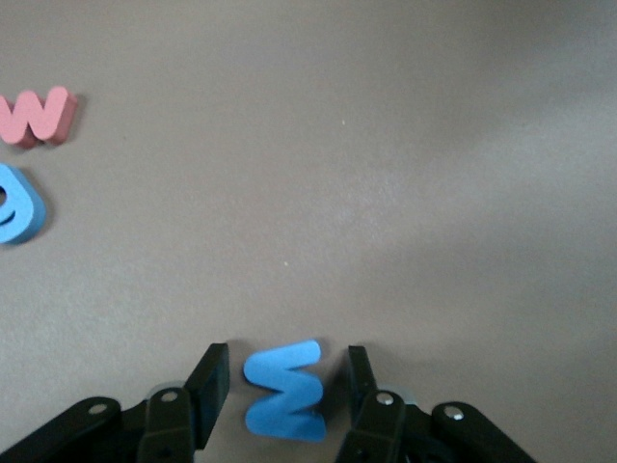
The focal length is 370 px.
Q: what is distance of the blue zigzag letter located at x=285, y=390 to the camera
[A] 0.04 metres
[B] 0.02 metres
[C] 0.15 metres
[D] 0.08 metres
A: [C]
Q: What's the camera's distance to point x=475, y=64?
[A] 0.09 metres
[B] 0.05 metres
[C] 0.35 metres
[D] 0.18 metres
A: [D]
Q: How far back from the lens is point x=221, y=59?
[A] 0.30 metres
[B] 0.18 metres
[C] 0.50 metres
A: [B]
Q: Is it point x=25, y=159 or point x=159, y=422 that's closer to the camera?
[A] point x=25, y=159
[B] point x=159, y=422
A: [B]
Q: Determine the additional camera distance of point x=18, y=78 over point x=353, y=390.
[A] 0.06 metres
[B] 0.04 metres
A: [B]
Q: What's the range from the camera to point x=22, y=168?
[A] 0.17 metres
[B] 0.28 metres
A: [A]
